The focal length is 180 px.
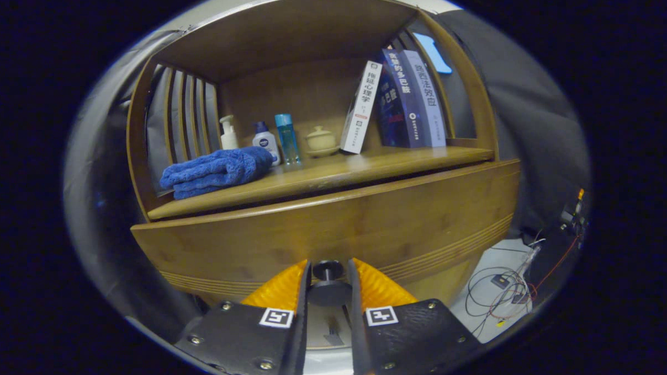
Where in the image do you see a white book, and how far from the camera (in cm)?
(362,107), 32.9 cm

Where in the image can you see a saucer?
[323, 154]

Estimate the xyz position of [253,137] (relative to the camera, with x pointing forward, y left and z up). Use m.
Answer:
(0.488, 0.240, 0.177)

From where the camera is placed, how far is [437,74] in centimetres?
24.7

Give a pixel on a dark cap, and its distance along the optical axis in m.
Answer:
[261, 127], 0.421 m

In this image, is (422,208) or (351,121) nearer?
(422,208)

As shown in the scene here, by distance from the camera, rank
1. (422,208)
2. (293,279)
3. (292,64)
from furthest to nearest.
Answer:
(292,64) > (422,208) > (293,279)

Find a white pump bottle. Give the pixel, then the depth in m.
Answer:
[228, 133], 0.399 m

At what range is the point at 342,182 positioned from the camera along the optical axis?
0.174 metres

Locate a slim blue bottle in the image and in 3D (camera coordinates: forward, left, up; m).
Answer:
(287, 138), at (0.418, 0.112, 0.139)

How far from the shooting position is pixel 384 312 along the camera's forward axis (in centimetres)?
6.0

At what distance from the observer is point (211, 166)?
215 mm

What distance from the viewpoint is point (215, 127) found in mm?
405

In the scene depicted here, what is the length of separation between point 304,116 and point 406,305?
535mm

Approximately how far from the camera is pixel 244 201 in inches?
6.76

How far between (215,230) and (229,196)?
5.3cm

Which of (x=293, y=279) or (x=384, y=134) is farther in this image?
(x=384, y=134)

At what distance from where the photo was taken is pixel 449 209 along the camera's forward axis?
0.152 meters

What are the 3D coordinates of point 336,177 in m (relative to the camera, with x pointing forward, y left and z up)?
(0.175, -0.003, 0.011)

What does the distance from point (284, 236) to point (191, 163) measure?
0.221 metres

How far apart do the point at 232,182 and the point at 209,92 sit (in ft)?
1.437

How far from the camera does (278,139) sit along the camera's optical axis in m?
0.474

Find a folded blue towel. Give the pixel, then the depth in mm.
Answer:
(217,171), 219 mm
